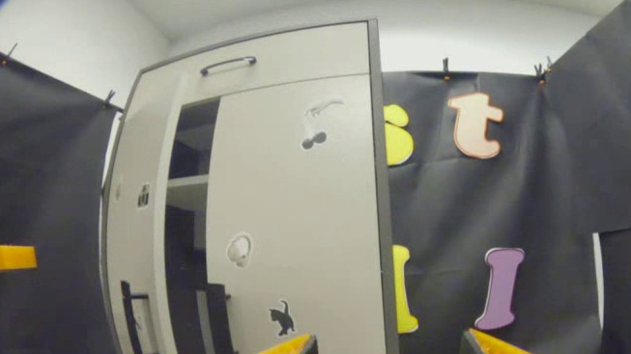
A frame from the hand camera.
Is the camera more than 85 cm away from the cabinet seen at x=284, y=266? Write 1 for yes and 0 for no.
0
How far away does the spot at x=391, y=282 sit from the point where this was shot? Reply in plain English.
Estimated at 35.8 cm.
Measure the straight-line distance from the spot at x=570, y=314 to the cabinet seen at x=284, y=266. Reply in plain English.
Straight line: 101.4 cm.
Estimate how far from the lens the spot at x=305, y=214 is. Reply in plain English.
Maybe 41.1 cm.
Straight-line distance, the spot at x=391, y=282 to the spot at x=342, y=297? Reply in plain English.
approx 6.8 cm
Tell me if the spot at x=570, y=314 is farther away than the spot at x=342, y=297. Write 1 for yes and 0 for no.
1
